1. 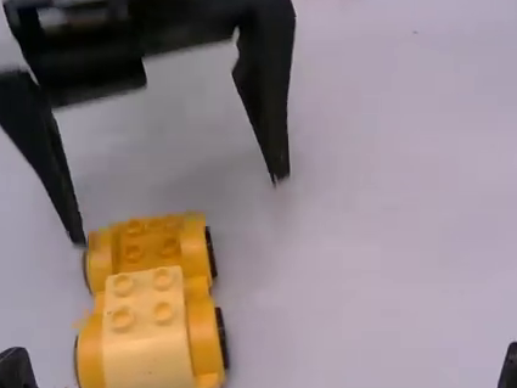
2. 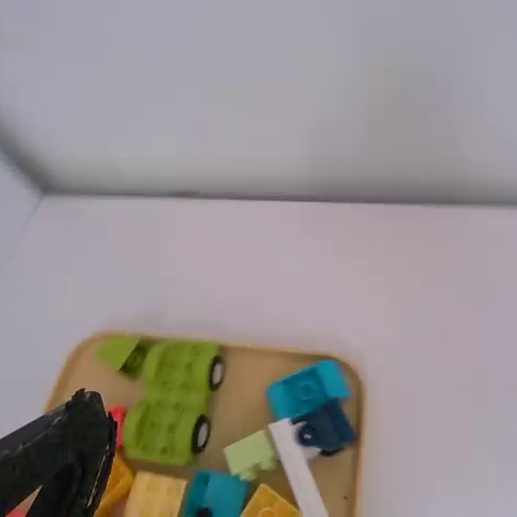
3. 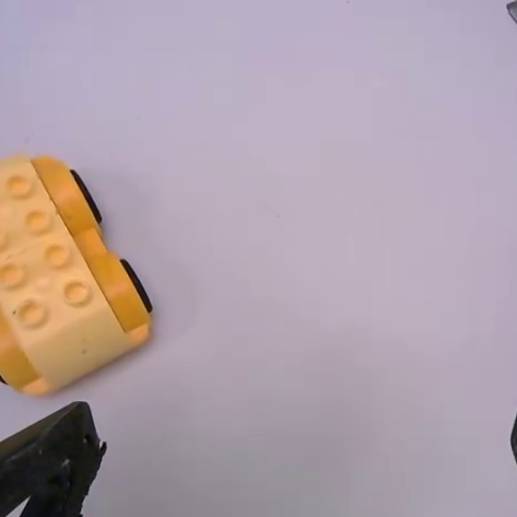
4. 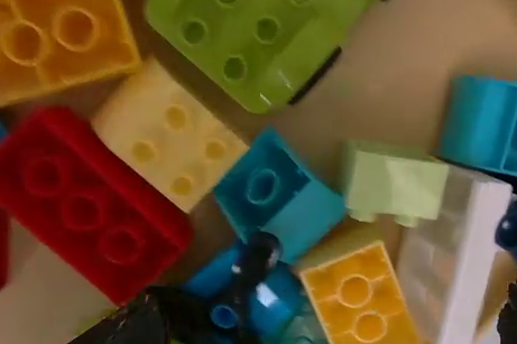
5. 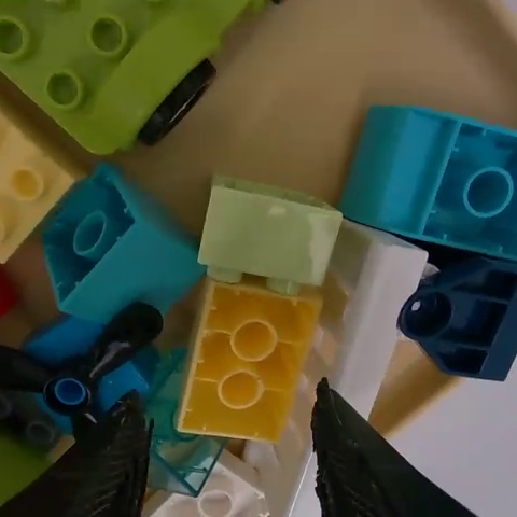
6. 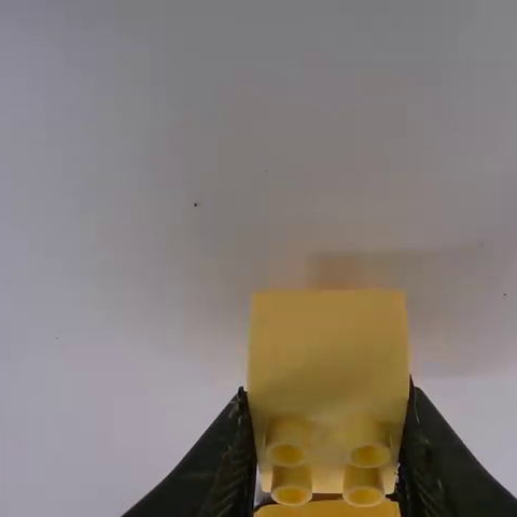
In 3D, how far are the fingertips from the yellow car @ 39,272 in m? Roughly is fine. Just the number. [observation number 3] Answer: 0.12
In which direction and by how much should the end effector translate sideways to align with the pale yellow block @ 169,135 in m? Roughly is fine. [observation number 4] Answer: left 0.05
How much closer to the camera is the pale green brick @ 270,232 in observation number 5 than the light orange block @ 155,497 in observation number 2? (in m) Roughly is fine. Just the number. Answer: 0.20
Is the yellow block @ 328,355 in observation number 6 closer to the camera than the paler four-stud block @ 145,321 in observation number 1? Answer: Yes.
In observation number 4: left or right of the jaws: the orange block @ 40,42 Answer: left
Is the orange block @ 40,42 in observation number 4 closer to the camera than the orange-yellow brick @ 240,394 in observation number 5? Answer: No.
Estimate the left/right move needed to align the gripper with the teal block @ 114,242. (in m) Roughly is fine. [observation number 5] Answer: left 0.03
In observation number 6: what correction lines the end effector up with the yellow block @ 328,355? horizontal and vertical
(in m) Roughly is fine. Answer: right 0.00 / up 0.02
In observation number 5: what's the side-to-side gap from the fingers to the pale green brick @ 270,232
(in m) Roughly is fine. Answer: right 0.01
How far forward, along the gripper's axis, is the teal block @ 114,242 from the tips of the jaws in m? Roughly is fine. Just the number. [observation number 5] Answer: 0.03
